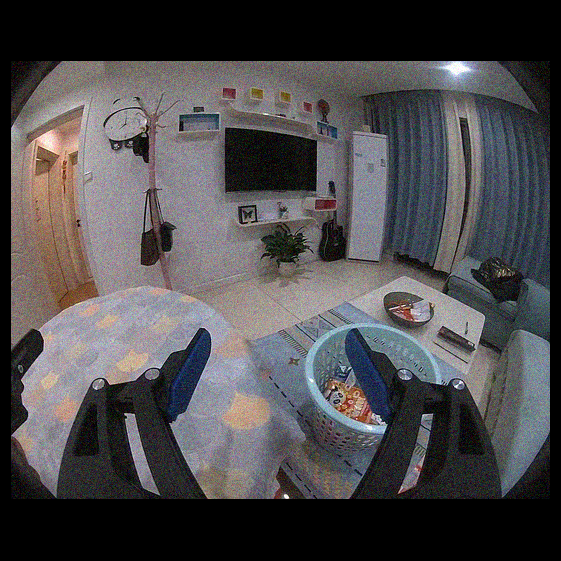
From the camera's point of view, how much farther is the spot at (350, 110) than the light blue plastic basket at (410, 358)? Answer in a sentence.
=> The spot at (350, 110) sits 1.72 m further back.
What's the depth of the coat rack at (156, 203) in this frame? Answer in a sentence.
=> I'd say 1.24 m.
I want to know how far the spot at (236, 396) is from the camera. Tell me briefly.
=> About 0.20 m.
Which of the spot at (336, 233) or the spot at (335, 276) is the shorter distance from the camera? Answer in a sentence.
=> It looks like the spot at (335, 276) is nearer.
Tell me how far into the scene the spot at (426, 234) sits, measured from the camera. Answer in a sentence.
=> The depth is 2.08 m.
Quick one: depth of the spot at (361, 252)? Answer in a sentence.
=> Its depth is about 2.57 m.
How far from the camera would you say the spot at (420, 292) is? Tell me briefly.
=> 1.04 m from the camera.
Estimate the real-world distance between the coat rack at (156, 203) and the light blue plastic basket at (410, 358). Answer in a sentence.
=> I'd say 1.64 m.
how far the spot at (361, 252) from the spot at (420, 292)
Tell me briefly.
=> Straight line: 1.61 m.
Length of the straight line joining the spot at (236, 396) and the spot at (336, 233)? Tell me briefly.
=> ~2.61 m
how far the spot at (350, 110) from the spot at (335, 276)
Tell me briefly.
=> ~2.41 m
